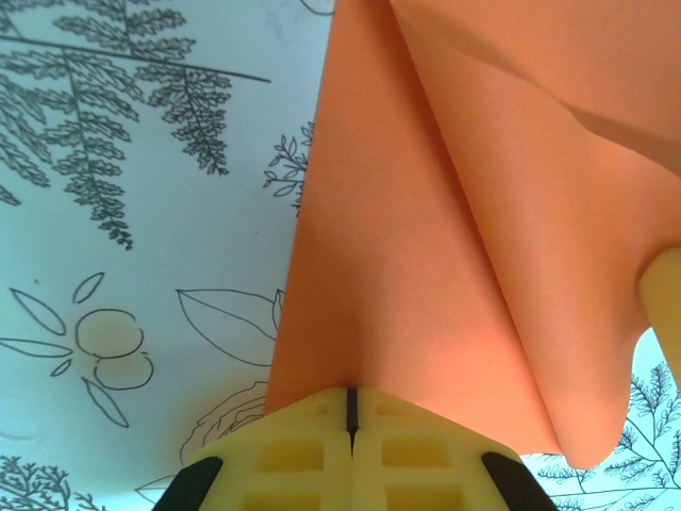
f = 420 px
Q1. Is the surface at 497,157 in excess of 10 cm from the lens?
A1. no

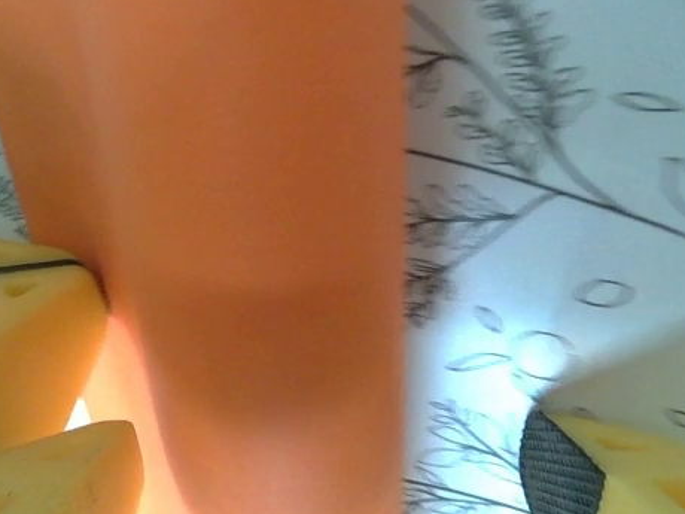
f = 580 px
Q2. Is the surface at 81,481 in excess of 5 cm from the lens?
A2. yes

